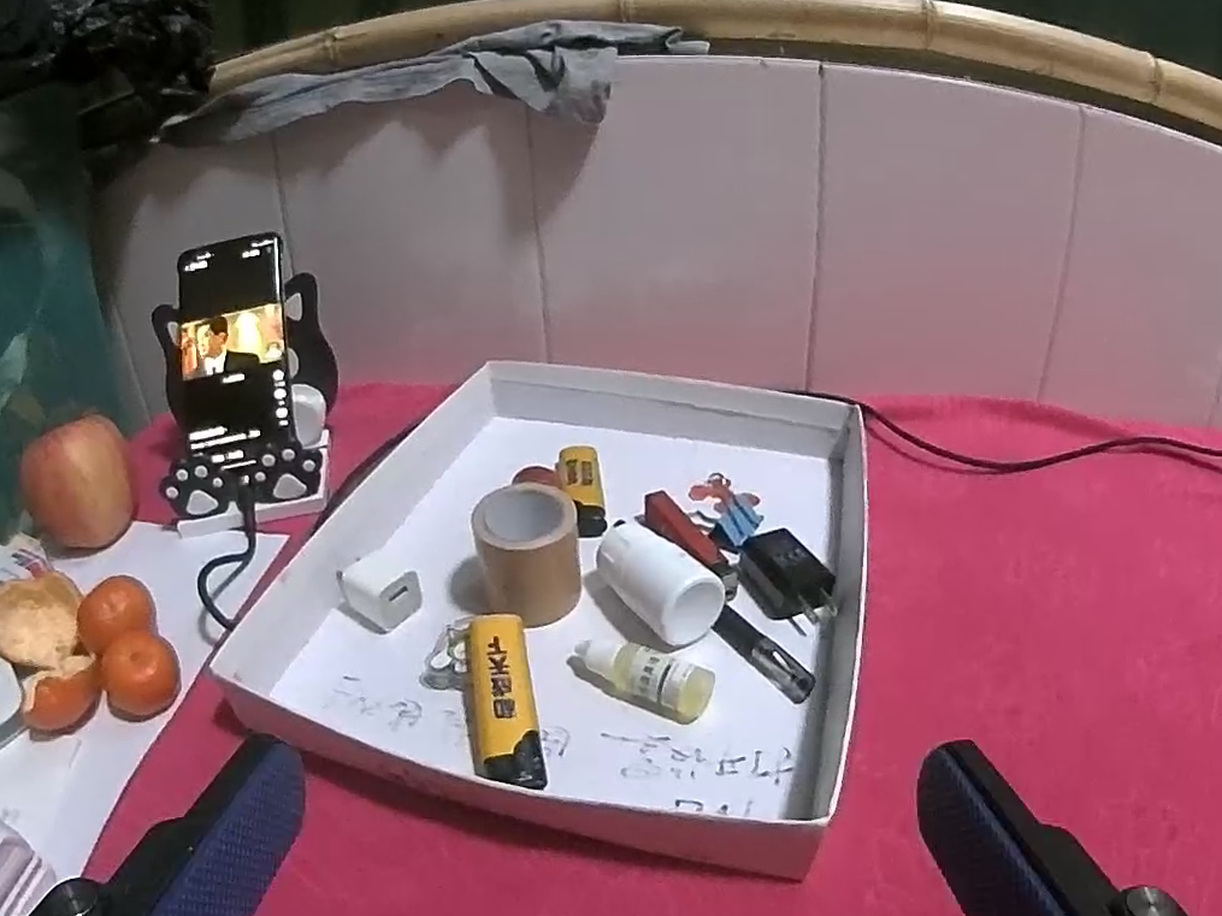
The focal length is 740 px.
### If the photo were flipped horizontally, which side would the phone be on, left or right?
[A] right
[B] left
[A]

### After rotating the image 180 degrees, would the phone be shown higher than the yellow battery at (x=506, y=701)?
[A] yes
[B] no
[B]

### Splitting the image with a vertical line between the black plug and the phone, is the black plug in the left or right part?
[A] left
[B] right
[B]

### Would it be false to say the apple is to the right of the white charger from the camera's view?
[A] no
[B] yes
[B]

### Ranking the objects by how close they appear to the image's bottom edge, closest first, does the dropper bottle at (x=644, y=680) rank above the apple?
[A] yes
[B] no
[A]

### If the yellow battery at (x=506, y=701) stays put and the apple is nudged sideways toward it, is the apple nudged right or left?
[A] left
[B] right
[B]

